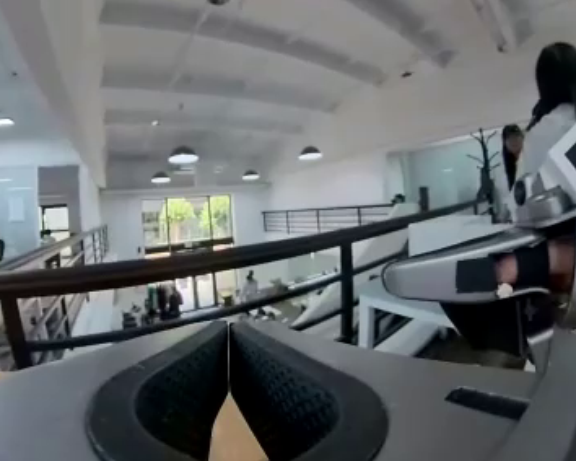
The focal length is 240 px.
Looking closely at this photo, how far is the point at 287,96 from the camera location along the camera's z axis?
5.115 m

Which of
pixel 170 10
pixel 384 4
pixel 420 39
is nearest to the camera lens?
pixel 170 10

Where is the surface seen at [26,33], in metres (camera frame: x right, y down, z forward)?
(-1.237, -0.976, 0.540)

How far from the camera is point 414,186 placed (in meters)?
6.077

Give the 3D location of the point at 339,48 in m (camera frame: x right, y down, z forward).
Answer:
(1.051, -3.119, 3.725)

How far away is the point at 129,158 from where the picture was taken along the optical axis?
17.504ft

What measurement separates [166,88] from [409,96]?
498.0cm

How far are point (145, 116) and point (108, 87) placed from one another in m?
1.401

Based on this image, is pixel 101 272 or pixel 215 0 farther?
pixel 215 0

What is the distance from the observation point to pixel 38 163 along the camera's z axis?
2.967 metres

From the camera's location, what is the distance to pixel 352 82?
16.312ft

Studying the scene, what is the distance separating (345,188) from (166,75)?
4826 mm

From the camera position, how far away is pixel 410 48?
3.804 m

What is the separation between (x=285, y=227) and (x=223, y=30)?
16.620ft

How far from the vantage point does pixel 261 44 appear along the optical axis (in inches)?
121.13

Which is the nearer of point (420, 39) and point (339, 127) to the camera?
point (420, 39)

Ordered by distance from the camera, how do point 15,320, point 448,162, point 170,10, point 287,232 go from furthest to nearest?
1. point 287,232
2. point 448,162
3. point 170,10
4. point 15,320

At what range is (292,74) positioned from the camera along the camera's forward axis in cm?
434.6

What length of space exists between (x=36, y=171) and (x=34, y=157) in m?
0.301

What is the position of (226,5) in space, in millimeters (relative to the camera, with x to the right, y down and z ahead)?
(-612, -2823, 2301)

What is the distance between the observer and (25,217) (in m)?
2.864

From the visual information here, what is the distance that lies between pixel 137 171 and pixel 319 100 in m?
5.052

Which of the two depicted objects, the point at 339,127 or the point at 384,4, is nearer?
the point at 384,4
